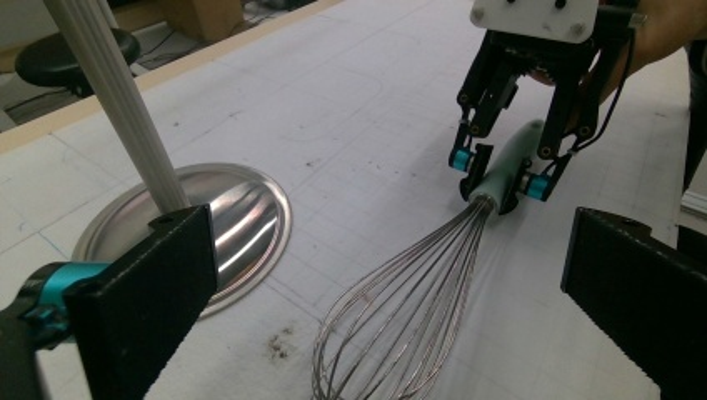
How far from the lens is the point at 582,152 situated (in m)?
0.314

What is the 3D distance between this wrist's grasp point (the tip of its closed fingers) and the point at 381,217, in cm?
15.1

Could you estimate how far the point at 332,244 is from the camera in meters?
0.248

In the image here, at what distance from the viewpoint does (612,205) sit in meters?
0.268

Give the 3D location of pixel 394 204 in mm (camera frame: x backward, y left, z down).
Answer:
(-273, -30, 3)

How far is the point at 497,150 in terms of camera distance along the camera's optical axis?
0.316 m

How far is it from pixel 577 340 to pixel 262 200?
0.220 metres

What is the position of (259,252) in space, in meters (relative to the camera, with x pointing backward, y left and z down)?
(-0.239, 0.062, 0.035)

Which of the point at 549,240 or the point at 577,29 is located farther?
the point at 549,240

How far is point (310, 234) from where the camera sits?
0.255 m

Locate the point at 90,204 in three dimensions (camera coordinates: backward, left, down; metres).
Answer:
(-0.280, 0.205, 0.003)

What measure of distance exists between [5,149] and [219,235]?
0.850 feet

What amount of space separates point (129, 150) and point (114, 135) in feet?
0.612

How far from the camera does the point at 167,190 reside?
22.1 centimetres

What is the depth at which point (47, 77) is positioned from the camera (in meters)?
0.926

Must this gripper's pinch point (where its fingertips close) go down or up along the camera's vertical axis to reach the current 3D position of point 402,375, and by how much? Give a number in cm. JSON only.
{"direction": "down", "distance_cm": 8.3}

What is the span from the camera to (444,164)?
0.306m

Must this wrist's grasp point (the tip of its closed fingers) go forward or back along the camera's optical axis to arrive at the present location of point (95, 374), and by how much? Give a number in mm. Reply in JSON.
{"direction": "back", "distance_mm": 56}

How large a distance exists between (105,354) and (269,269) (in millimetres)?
177

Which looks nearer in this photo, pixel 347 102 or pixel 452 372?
pixel 452 372

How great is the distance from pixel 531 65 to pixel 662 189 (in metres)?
0.162

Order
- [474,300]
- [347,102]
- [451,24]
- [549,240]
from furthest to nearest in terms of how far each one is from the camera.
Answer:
[451,24], [347,102], [549,240], [474,300]

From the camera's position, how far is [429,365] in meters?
0.189

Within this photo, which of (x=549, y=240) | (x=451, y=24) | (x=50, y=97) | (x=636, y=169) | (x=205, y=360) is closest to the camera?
(x=205, y=360)

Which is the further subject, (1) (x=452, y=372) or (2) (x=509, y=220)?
(2) (x=509, y=220)

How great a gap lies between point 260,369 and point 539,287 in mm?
169

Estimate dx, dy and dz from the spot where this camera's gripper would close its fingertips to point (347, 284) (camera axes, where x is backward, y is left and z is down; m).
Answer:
(-0.112, 0.013, 0.045)
